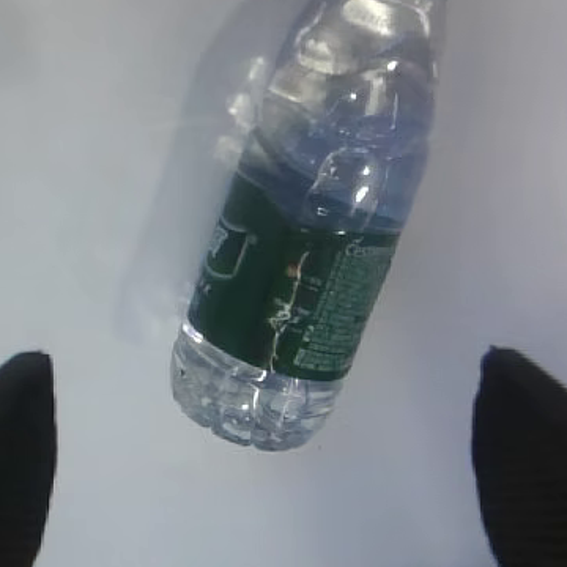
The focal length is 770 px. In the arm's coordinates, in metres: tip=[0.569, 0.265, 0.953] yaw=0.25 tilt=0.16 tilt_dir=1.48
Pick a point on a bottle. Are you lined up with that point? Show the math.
Bottle: at (322, 213)
Going straight down, the gripper lands at: (238, 214)
Gap right in the picture ≈ 0.025 m
Gap up in the picture ≈ 0.003 m
Picture right, in the arm's axes = (cos(yaw), sin(yaw)) = (cos(0.25), sin(0.25)) = (0.969, 0.247)
Picture up, in the arm's axes = (-sin(yaw), cos(yaw)) = (-0.247, 0.969)
Move = gap right * picture right + gap up * picture up = 0.025 * (0.969, 0.247) + 0.003 * (-0.247, 0.969) = (0.023, 0.009) m
New position = tip + move = (0.569, 0.265) + (0.023, 0.009) = (0.592, 0.274) m
Length of the move = sqrt(0.023^2 + 0.009^2) = 0.025 m
Lined up (within 0.02 m)? 0.025 >= 0.02, so no
